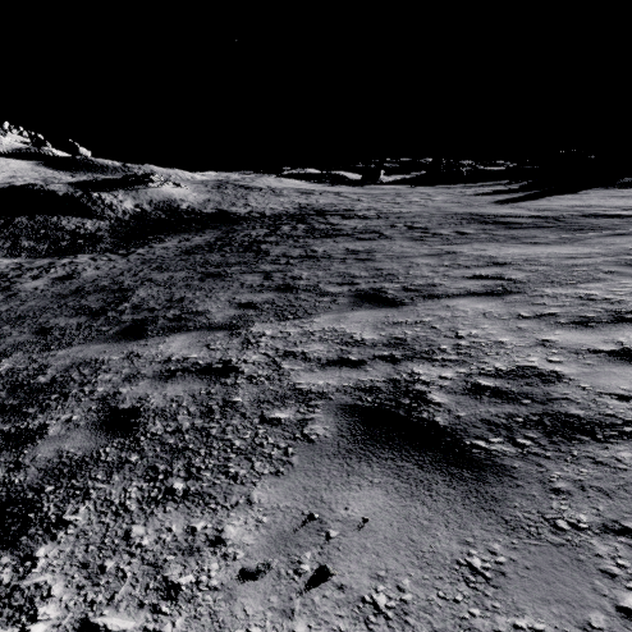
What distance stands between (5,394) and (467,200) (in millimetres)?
28082

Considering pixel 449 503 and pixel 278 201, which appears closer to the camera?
pixel 449 503

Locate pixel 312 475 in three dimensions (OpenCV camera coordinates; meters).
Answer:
(-0.02, 0.87, 2.34)

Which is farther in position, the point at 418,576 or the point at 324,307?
the point at 324,307

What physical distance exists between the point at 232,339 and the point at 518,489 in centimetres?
430

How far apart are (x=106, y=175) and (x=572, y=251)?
71634mm

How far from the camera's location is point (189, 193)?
41.5 meters

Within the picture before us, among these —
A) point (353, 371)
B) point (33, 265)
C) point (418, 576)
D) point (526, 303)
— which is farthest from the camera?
point (33, 265)

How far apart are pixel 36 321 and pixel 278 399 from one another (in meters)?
8.05

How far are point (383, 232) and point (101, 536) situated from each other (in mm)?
14590

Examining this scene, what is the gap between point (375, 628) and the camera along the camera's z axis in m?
1.41

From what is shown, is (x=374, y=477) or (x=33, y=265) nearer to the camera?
(x=374, y=477)

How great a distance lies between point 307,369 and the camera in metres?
3.97

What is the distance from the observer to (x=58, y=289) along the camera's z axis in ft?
40.6

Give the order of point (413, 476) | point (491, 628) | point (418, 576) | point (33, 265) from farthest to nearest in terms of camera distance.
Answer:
point (33, 265) > point (413, 476) > point (418, 576) > point (491, 628)

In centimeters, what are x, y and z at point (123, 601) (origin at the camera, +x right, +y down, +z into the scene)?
(-76, 112, 172)

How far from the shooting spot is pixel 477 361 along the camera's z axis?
3.48 metres

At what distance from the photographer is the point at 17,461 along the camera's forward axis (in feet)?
10.7

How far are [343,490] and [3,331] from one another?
9.18 m

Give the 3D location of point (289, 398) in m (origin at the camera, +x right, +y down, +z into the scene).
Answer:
(-0.21, 0.65, 3.37)

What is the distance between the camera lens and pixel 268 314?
6.84 metres

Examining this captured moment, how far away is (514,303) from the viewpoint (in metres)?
5.11

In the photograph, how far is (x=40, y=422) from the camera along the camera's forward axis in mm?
3937
